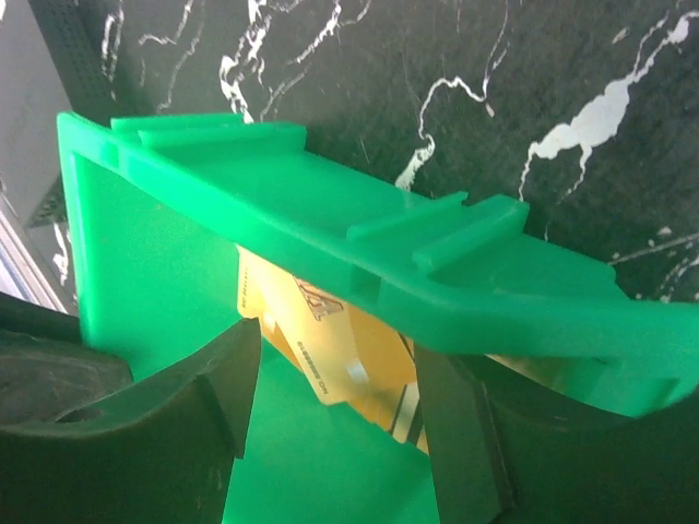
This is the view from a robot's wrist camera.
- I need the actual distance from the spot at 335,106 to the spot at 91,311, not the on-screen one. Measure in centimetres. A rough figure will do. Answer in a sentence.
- A straight line from the spot at 335,106 to the spot at 91,311 would be 12 cm long.
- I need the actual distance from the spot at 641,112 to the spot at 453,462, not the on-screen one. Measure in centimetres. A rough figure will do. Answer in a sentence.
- A straight line from the spot at 641,112 to the spot at 453,462 would be 10 cm long.
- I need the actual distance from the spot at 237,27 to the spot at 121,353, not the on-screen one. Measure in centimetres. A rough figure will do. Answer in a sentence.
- A straight line from the spot at 237,27 to the spot at 121,353 would be 14 cm long.
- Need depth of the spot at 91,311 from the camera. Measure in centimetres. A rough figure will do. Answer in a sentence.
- The camera sees the spot at 91,311 at a depth of 17 cm.
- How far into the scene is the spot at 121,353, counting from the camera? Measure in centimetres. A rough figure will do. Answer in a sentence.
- The estimated depth of the spot at 121,353 from the camera is 19 cm.
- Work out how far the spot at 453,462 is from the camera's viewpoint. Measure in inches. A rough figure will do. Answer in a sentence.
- From where the picture was taken, the spot at 453,462 is about 4 in away.
